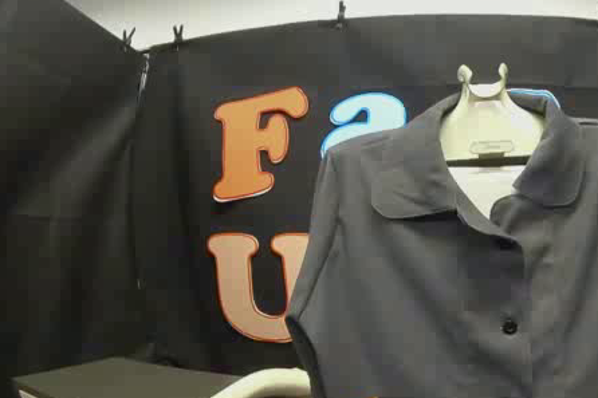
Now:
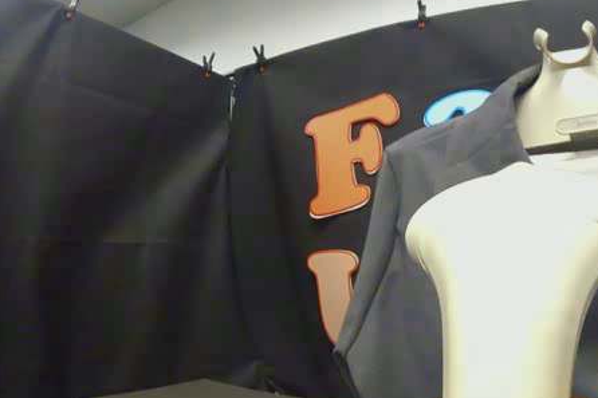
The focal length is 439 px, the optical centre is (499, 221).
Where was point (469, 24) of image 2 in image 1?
[383, 30]
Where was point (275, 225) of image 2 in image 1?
[176, 206]
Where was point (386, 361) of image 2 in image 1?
[333, 332]
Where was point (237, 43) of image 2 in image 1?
[156, 19]
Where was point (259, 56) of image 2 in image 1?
[177, 36]
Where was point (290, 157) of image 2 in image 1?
[196, 140]
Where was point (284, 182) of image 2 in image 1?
[189, 165]
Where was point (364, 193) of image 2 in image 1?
[268, 181]
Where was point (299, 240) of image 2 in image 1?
[200, 222]
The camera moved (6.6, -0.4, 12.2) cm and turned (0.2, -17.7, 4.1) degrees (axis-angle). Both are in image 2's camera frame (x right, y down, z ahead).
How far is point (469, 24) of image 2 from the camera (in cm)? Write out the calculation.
Match in image 1: (383, 30)
Lens distortion: too large to triangulate
Depth by eye ≈ 126.5 cm
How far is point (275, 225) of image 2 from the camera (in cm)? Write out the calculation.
Match in image 1: (176, 206)
Lens distortion: too large to triangulate
Depth by eye ≈ 127.0 cm
